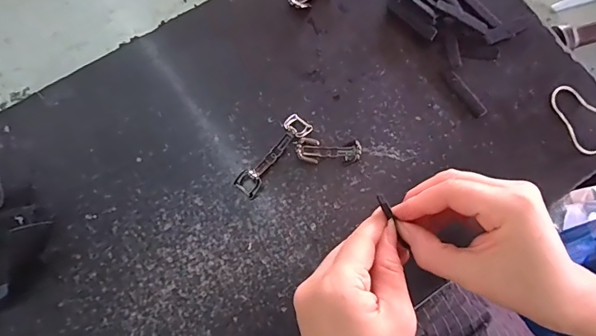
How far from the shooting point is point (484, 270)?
8.92 inches

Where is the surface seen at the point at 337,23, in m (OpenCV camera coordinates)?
(0.035, -0.121, 0.357)

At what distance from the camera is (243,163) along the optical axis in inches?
12.84

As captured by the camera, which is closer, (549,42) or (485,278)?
(485,278)

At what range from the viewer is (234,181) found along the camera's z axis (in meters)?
0.323

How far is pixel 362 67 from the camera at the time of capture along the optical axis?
0.345m

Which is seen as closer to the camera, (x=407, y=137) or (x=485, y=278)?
(x=485, y=278)

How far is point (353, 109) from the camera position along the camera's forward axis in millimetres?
335

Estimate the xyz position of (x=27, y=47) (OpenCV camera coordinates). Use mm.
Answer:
(-237, -105, 399)

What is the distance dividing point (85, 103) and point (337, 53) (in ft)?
0.669

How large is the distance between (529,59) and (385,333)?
26.2cm

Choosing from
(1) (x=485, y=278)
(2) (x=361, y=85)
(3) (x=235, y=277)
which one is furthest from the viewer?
(2) (x=361, y=85)

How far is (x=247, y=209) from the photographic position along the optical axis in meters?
0.316

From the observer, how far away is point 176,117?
1.113 ft

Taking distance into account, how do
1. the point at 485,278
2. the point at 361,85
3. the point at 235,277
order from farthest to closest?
the point at 361,85 → the point at 235,277 → the point at 485,278

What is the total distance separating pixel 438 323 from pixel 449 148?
0.177m

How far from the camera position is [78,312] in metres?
0.300

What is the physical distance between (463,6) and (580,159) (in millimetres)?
159

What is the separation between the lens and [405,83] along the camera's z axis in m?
0.339

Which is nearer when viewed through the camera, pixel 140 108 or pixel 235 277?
pixel 235 277

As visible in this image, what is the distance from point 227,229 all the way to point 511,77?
0.851 feet

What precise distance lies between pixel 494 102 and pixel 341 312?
22.3cm

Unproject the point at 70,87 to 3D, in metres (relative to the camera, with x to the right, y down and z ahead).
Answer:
(-0.178, -0.063, 0.352)
